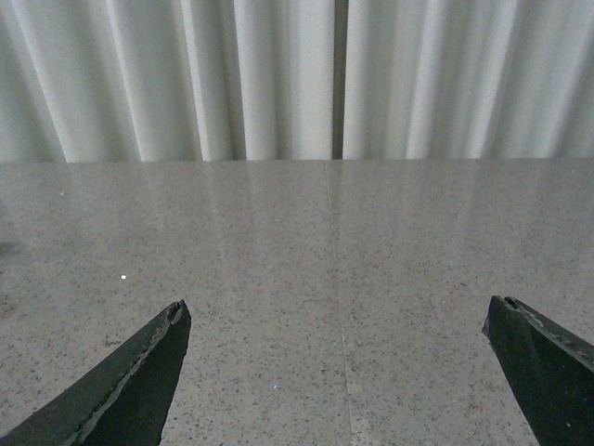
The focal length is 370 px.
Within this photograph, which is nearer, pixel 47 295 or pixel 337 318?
pixel 337 318

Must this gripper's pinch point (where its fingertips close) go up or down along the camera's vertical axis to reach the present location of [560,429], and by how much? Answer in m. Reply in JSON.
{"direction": "down", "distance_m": 0.020}

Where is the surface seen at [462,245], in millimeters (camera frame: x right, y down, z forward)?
(189, 21, 422)

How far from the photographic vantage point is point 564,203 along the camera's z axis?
51.5 centimetres

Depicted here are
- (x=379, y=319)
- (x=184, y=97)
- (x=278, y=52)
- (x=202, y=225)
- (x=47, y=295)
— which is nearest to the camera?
(x=379, y=319)

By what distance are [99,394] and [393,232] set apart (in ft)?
1.36

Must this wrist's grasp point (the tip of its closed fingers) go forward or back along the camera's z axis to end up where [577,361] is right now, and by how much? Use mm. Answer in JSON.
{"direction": "back", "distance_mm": 29}

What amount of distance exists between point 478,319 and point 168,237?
34.2 centimetres

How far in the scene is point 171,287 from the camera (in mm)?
361

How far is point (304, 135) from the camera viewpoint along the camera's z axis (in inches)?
26.78

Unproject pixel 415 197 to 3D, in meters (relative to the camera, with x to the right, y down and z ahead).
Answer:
(0.171, -0.043, 0.534)

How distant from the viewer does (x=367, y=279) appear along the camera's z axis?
1.215 feet

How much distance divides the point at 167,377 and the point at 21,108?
0.78m

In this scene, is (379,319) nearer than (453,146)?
Yes

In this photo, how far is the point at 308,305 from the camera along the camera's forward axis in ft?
1.11

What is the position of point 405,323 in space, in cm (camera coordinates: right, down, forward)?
(9.3, 8.3, 31.7)

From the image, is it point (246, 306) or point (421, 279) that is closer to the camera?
point (246, 306)

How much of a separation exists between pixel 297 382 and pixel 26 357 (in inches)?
8.48

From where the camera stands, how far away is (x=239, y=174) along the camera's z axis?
24.12 inches

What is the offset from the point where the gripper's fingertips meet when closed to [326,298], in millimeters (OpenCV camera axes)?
(19, 44, 245)

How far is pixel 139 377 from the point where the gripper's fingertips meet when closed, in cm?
4.8

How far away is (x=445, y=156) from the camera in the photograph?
0.71 metres

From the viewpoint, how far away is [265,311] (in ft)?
1.09

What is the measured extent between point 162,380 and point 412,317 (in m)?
0.28

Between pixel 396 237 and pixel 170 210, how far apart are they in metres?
0.30

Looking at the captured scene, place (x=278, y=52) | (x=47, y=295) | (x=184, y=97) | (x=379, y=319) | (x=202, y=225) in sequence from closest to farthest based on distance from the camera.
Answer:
(x=379, y=319) < (x=47, y=295) < (x=202, y=225) < (x=278, y=52) < (x=184, y=97)

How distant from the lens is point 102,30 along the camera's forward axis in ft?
1.95
